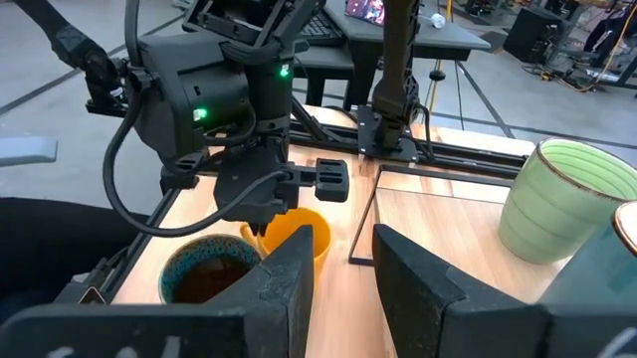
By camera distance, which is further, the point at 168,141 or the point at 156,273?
the point at 156,273

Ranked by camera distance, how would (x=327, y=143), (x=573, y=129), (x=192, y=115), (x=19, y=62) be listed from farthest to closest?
(x=573, y=129)
(x=19, y=62)
(x=327, y=143)
(x=192, y=115)

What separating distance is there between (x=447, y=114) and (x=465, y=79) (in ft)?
3.38

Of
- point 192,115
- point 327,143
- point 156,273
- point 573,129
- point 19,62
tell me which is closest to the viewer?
point 192,115

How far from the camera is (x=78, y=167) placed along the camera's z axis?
1694 millimetres

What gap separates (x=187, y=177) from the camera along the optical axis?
0.30 m

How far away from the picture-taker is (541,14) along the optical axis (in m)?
3.82

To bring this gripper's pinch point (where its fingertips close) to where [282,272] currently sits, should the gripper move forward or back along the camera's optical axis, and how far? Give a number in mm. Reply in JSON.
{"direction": "back", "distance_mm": 39}

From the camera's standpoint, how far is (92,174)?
1.67 m

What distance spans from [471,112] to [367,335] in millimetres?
2814

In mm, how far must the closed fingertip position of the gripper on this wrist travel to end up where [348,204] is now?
462

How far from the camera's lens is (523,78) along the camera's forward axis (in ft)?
12.04

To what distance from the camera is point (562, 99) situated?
330.6cm

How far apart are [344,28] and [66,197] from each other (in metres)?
1.50

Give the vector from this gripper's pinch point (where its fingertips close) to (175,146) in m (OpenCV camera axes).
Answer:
(-0.102, -0.041, 0.100)

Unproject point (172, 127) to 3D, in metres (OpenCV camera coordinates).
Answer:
(-0.090, -0.034, 0.203)

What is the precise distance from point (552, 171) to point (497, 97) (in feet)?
10.93

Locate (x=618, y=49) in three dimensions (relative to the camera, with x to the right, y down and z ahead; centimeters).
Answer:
(323.1, -140.9, 342.9)

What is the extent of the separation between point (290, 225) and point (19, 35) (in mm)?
3818

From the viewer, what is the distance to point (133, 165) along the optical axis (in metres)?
1.74

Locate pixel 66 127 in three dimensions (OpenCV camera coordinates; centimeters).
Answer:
(-151.4, -32.4, 194.1)

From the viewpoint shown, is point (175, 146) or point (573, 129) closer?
point (175, 146)

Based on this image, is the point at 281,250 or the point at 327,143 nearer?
the point at 281,250

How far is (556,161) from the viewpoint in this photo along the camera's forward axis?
0.991ft

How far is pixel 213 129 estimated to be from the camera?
226mm

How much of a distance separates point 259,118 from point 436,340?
234 mm

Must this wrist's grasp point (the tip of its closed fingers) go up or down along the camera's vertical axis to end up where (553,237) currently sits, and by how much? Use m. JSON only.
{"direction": "down", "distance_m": 0.032}
